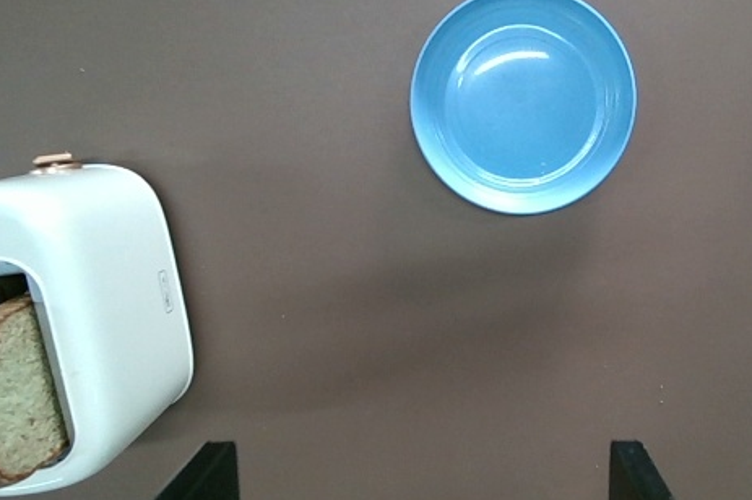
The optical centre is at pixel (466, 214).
How would the fingertips need to move, in centimetres along the camera axes x forward, y left, z up, to reach the bread slice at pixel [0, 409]? Give x, y, z.
=> [22.7, 28.2, -6.0]
Could you estimate how far the white toaster is from the gripper's fingertips in each direction? Please give signed x, y, z in centimetres, where the axes are x forward, y left, z up.
=> [27.0, 26.6, 5.0]
